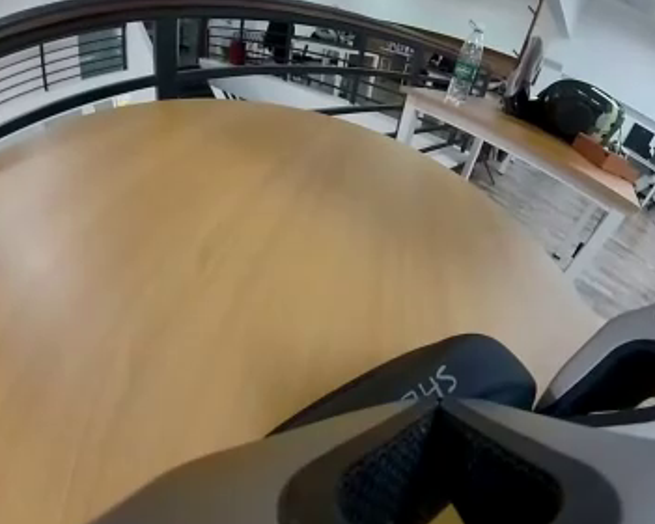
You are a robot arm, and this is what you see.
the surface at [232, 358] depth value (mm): 176
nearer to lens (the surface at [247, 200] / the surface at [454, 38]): surface at [247, 200]
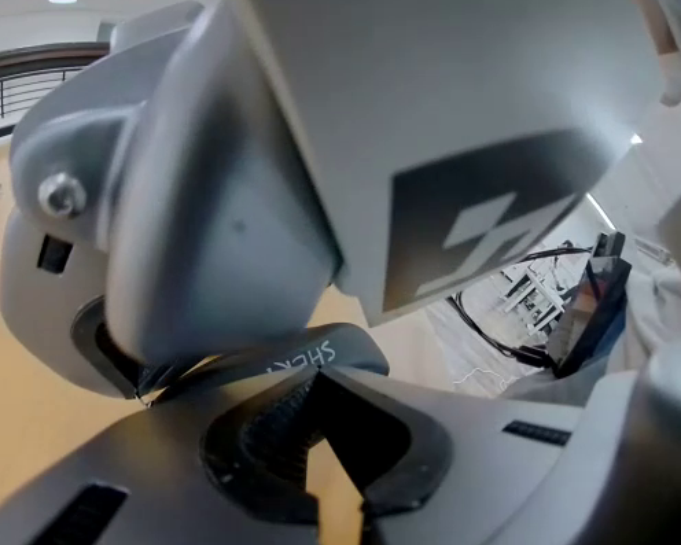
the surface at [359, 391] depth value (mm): 63
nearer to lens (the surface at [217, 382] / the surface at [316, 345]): surface at [217, 382]
